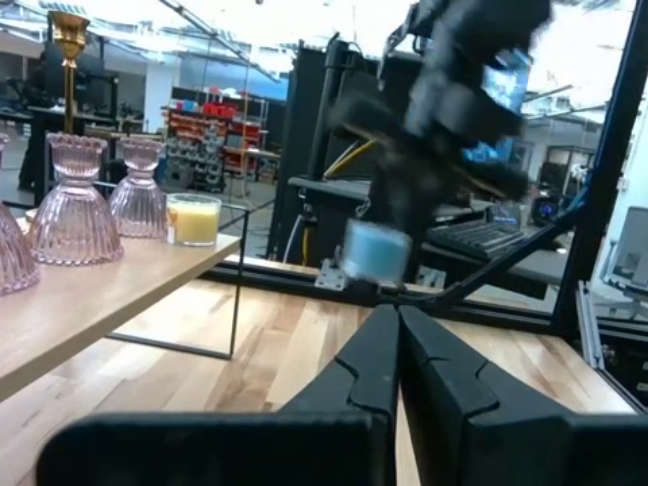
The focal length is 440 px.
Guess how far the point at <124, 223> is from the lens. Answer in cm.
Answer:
44.7
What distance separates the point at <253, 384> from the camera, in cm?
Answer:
47.5
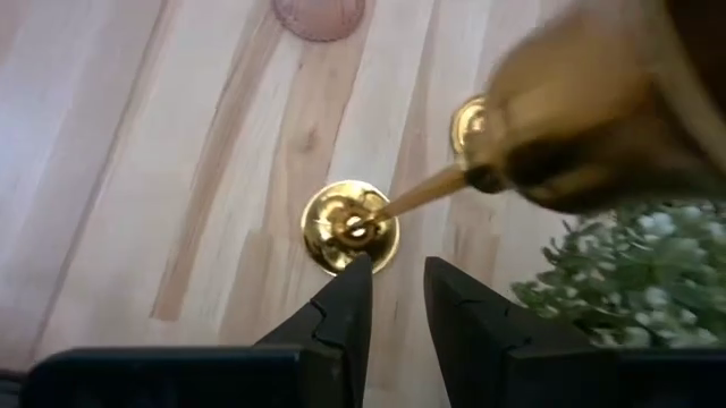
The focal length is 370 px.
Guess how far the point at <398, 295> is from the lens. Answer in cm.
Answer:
24.5
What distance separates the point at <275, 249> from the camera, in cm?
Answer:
23.3
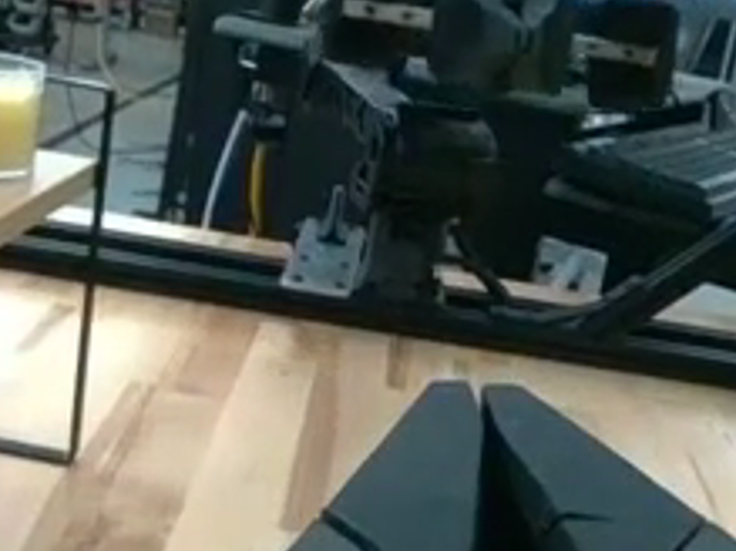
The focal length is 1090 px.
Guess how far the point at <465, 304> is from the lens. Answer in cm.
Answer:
78.9
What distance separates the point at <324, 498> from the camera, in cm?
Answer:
52.6
